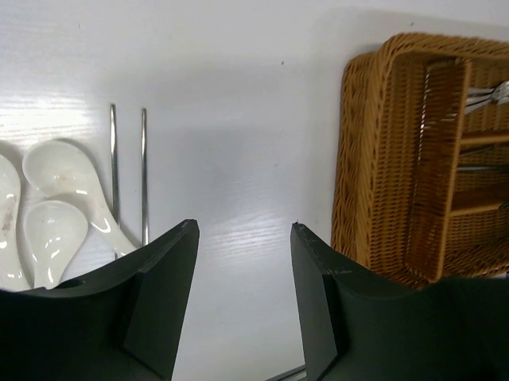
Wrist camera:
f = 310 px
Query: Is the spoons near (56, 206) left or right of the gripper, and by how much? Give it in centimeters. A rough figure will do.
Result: 14cm to the left
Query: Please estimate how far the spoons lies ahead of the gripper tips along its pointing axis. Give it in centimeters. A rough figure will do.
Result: Around 5cm
